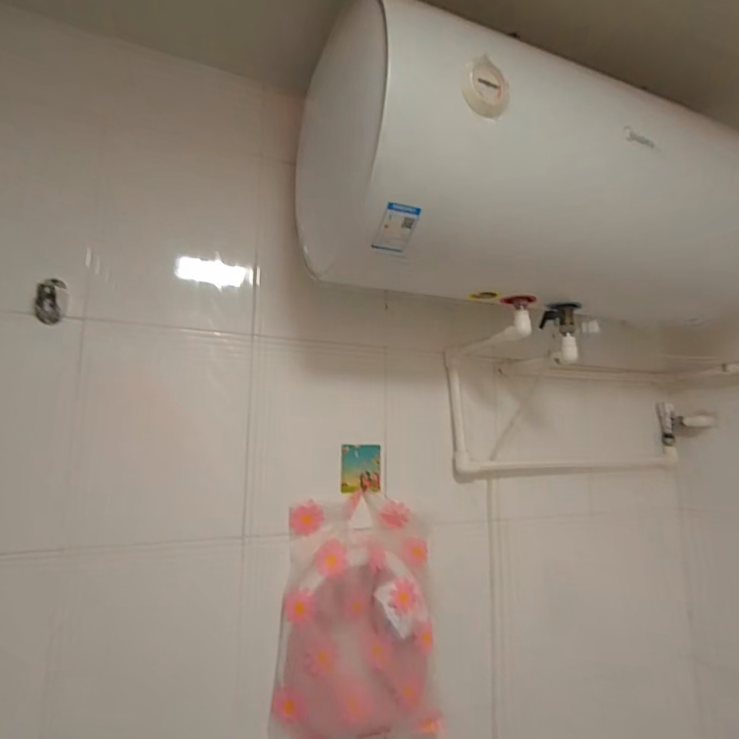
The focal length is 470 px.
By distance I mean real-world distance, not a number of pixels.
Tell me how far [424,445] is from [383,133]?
565 millimetres

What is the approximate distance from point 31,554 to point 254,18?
3.576 feet

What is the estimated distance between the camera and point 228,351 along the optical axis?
30.94 inches

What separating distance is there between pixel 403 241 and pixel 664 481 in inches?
38.64

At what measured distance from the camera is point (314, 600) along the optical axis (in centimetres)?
75.3

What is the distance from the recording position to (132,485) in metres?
0.738

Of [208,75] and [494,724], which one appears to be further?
[208,75]

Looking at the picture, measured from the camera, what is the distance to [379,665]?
2.531 ft

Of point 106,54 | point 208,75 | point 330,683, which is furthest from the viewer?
point 208,75

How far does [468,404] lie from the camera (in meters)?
0.939

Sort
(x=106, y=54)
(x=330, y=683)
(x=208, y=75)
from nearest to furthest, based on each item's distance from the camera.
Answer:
(x=330, y=683)
(x=106, y=54)
(x=208, y=75)

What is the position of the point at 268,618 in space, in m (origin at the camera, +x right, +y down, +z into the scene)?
(-0.160, 0.396, 0.751)

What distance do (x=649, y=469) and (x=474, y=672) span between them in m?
0.665

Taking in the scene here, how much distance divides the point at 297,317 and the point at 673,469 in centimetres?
97.7

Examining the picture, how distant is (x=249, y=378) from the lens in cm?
79.2

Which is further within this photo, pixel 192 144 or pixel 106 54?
pixel 192 144

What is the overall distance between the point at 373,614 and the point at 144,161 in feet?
3.173

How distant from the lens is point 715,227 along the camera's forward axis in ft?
2.881

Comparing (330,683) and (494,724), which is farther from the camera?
(494,724)

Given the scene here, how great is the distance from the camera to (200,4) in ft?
3.038

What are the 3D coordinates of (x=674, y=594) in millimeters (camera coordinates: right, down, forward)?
(729, 538, 1147)

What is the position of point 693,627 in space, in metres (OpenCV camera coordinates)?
(0.754, 0.601, 1.117)

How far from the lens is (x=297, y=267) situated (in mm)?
833
